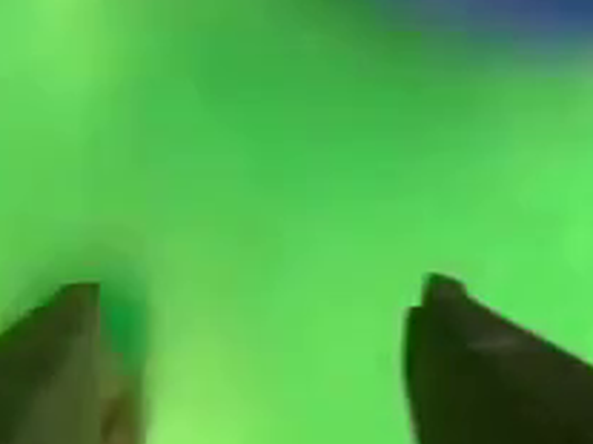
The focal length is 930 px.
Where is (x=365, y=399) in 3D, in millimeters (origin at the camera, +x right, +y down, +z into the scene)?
(16, 42, 229)

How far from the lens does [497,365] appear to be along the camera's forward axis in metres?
0.084

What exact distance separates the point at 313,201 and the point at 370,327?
34 mm

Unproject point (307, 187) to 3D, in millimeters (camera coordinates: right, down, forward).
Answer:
(2, -8, 211)

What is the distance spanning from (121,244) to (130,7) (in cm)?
5.5

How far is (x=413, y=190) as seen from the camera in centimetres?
21.3

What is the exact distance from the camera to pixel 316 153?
8.23 inches

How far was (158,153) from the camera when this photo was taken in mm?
210

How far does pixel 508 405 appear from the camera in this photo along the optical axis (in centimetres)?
8.1

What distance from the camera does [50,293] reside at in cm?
21.6

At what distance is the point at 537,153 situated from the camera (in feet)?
0.698

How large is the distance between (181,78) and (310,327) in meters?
0.066

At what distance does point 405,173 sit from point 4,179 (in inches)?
3.59

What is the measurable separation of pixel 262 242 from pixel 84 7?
0.218 ft

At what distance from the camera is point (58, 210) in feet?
0.694

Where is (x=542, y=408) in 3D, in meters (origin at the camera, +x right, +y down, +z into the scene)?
(0.019, 0.014, 0.076)

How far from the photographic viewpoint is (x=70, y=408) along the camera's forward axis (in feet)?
0.277

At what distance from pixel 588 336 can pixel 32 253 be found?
13.0 cm
